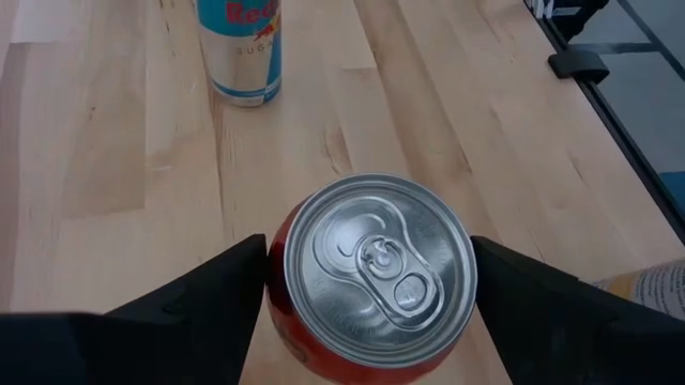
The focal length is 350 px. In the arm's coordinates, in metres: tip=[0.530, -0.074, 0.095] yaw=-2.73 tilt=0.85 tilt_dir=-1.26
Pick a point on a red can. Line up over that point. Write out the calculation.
Red can: at (368, 283)
Where the gripper would land: (376, 255)
Error right in the picture ≈ -0.006 m
Error up in the picture ≈ -0.014 m
Picture right, in the arm's axes = (cos(yaw), sin(yaw)) = (cos(-2.73), sin(-2.73)) = (-0.916, -0.400)
Picture up, in the arm's axes = (-sin(yaw), cos(yaw)) = (0.400, -0.916)
Move = error right * picture right + error up * picture up = -0.006 * (-0.916, -0.400) + (-0.014) * (0.400, -0.916) = (0.000, 0.015) m
Target = tip + move = (0.530, -0.074) + (0.000, 0.015) = (0.530, -0.059) m
Length of the move = sqrt(0.000^2 + 0.015^2) = 0.015 m
Lined up already (within 0.02 m)? 0.015 < 0.02, so yes
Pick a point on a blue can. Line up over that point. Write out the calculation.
Blue can: at (241, 48)
Where the gripper would land: (376, 255)
Error right in the picture ≈ -0.069 m
Error up in the picture ≈ 0.142 m
Picture right, in the arm's axes = (cos(yaw), sin(yaw)) = (cos(-2.73), sin(-2.73)) = (-0.916, -0.400)
Picture up, in the arm's axes = (-sin(yaw), cos(yaw)) = (0.400, -0.916)
Move = error right * picture right + error up * picture up = -0.069 * (-0.916, -0.400) + 0.142 * (0.400, -0.916) = (0.120, -0.102) m
Target = tip + move = (0.530, -0.074) + (0.120, -0.102) = (0.650, -0.176) m
Length of the move = sqrt(0.120^2 + (-0.102)^2) = 0.157 m
Lined up already (within 0.02 m)? 0.157 >= 0.02, so no
